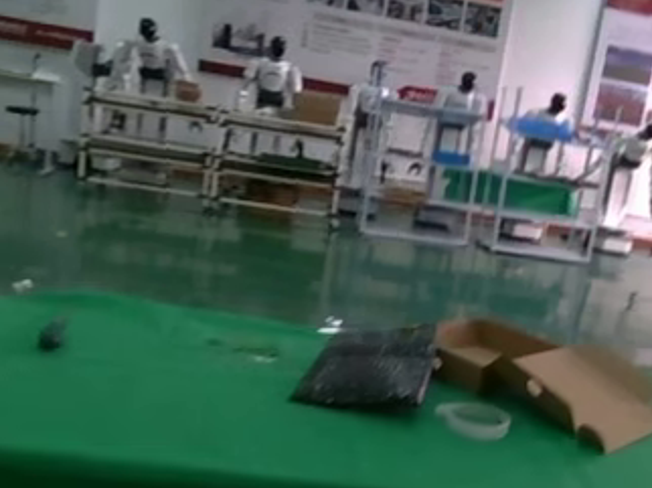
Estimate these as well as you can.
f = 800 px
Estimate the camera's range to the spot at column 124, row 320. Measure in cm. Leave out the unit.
128.9
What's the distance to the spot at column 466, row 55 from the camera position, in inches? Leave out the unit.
322.2
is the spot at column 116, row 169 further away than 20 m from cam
no
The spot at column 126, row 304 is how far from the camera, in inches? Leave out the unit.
54.0
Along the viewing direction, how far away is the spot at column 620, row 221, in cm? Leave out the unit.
788.1
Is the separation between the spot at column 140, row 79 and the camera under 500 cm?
no
